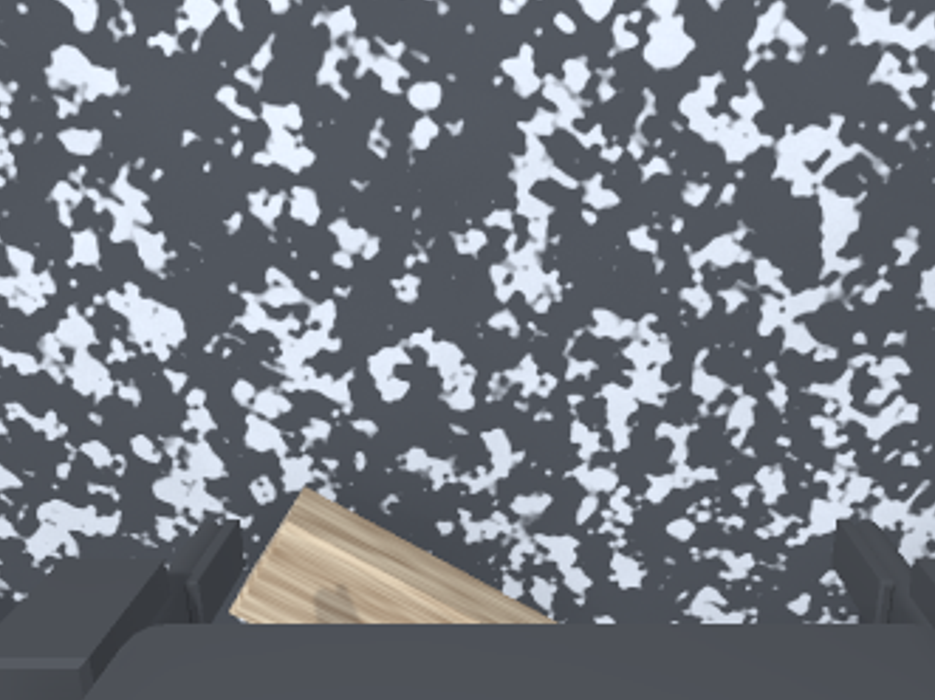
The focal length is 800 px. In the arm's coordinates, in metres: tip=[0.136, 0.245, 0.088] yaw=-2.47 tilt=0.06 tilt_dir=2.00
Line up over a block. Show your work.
Block: at (362, 577)
Where the gripper would land: (538, 427)
Gap right in the image ≈ -0.039 m
Gap up in the image ≈ -0.029 m
Image right, in the arm's axes = (cos(yaw), sin(yaw)) = (cos(-2.47), sin(-2.47)) = (-0.783, -0.622)
Image up, in the arm's axes = (-sin(yaw), cos(yaw)) = (0.622, -0.783)
Move = gap right · image right + gap up · image up = -0.039 · (-0.783, -0.622) + (-0.029) · (0.622, -0.783) = (0.012, 0.047) m
Goal = tip + move = (0.136, 0.245) + (0.012, 0.047) = (0.148, 0.292) m
Length of the move = √(0.012² + 0.047²) = 0.049 m
Lined up already (within 0.02 m)? 0.049 ≥ 0.02, so no
